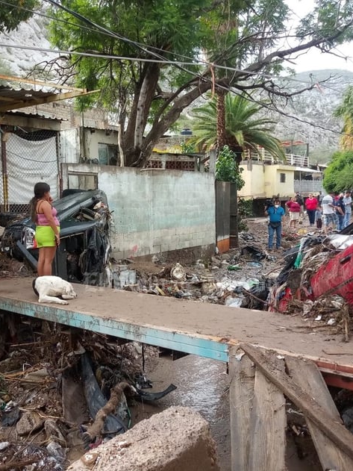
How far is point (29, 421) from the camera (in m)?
4.641
